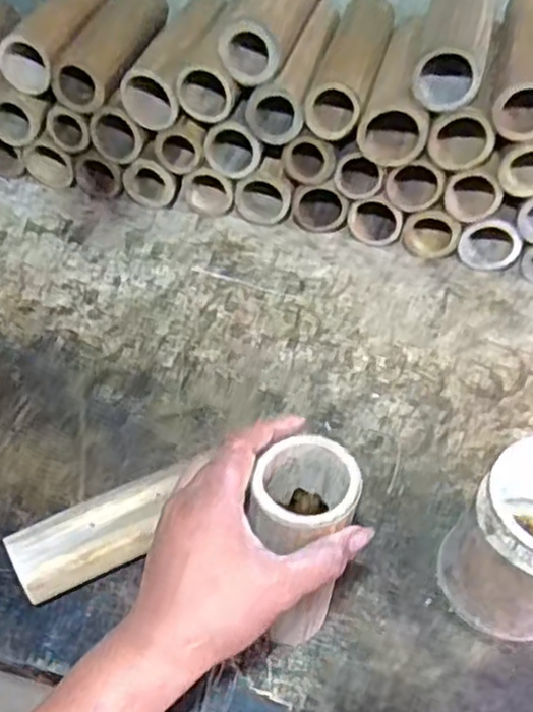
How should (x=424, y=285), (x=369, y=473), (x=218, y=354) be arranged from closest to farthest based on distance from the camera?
(x=369, y=473)
(x=218, y=354)
(x=424, y=285)

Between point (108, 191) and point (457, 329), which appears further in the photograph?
point (108, 191)

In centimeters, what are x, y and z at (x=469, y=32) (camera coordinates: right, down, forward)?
(16.1, -25.4, 68.8)

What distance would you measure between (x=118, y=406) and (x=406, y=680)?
33.2 centimetres

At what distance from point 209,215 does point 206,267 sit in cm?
7.9

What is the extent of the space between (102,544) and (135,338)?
0.25m

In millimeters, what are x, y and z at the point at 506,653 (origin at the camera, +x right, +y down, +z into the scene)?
(172, 215, 525)

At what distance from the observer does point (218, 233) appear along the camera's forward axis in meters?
0.82

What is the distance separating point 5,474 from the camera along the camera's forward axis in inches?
24.03

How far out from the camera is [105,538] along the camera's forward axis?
0.52 metres

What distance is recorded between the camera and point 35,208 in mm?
834

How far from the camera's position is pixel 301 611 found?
51.5 cm

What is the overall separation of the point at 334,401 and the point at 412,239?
0.22 metres

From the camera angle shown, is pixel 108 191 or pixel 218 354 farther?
pixel 108 191

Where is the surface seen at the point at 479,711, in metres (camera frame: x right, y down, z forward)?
(0.148, 0.246, 0.495)

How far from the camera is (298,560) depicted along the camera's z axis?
0.39 m

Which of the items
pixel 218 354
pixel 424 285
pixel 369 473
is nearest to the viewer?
pixel 369 473

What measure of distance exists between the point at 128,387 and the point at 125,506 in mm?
163

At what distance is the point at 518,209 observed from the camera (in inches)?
29.76

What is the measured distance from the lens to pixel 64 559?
0.51 m

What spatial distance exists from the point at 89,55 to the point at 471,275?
0.42 meters

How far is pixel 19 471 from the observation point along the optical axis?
614 millimetres
